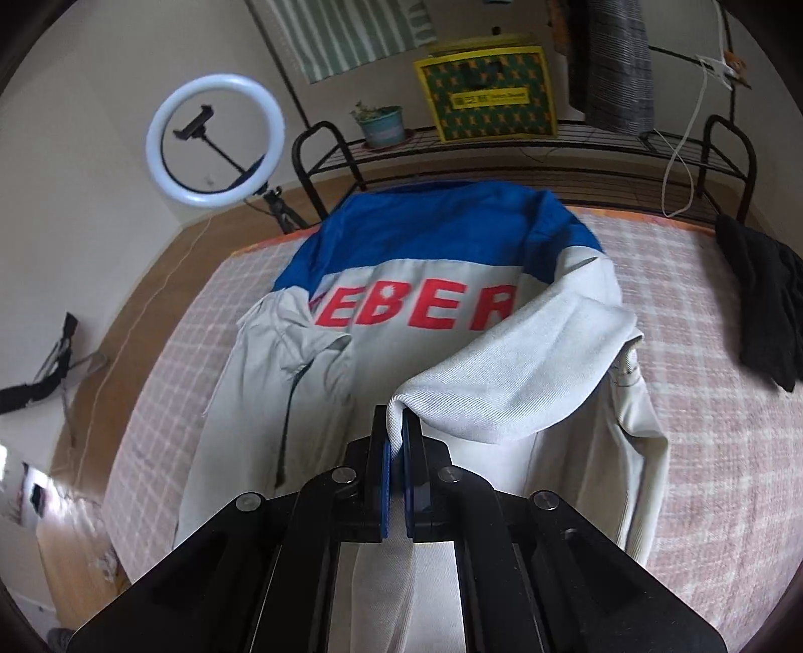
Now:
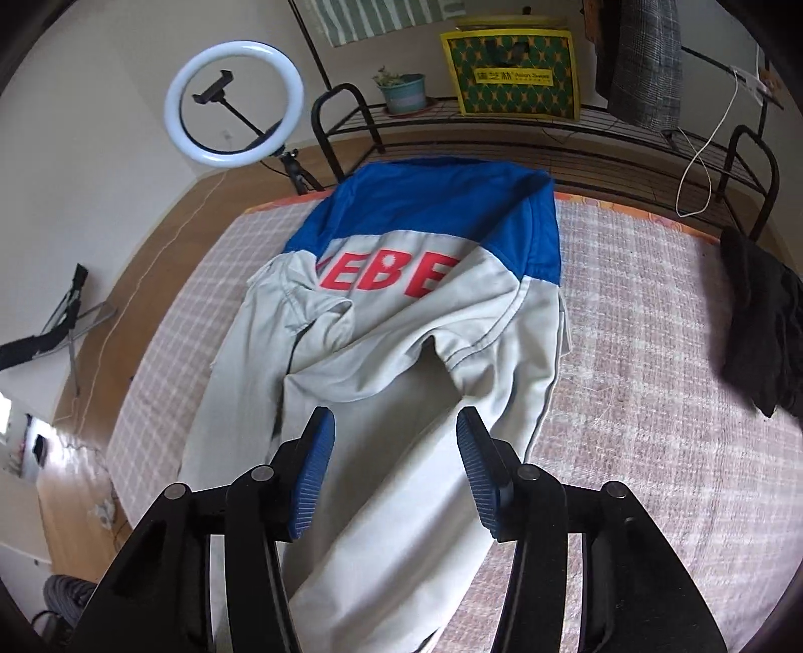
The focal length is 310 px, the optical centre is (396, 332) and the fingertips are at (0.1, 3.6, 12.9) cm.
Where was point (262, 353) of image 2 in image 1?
[257, 398]
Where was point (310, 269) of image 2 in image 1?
[303, 306]
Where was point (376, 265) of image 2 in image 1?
[374, 298]
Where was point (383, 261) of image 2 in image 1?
[381, 293]
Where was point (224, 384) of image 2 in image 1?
[219, 433]
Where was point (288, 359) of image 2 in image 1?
[286, 403]
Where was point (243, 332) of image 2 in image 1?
[236, 377]
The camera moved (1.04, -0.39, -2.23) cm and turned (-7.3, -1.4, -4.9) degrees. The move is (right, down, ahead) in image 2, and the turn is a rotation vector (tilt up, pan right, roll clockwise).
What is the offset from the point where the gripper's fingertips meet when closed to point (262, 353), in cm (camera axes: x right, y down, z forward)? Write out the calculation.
In image 1: (257, 398)
Lens distortion: small
Without the rotation = (257, 398) rotated by (7.3, 1.4, 4.9) degrees = (265, 346)
Shift in y = 346 − 353 = -7 px, too small to triangulate
Estimated depth ≈ 26.4 cm
Right of the camera ≈ -12.2 cm
Down from the camera ≈ 1.9 cm
Offset = (right, down, depth) − fingertips = (-12.2, 1.9, 26.4) − (0.1, 3.6, 12.9) = (-12.3, -1.7, 13.5) cm
Would the fingertips close on that exact spot? no
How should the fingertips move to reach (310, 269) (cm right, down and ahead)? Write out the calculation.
In image 1: (303, 306)
Lens distortion: too large to triangulate
Estimated depth ≈ 31.4 cm
Right of the camera ≈ -9.1 cm
Down from the camera ≈ -6.7 cm
Offset = (right, down, depth) − fingertips = (-9.1, -6.7, 31.4) − (0.1, 3.6, 12.9) = (-9.2, -10.3, 18.5) cm
Would the fingertips close on that exact spot? no
